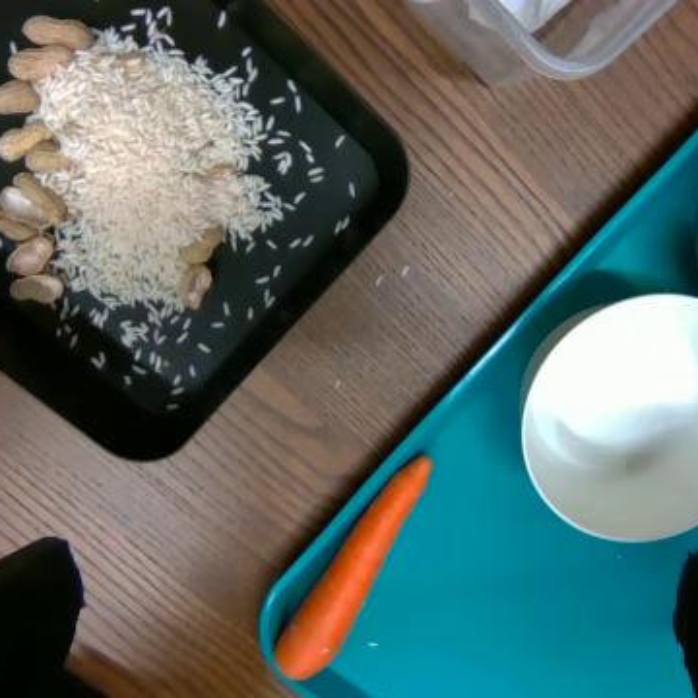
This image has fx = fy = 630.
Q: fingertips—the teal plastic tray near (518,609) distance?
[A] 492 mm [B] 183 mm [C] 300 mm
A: C
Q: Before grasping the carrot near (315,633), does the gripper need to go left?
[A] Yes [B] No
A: A
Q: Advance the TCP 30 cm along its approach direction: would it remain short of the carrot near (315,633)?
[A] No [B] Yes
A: A
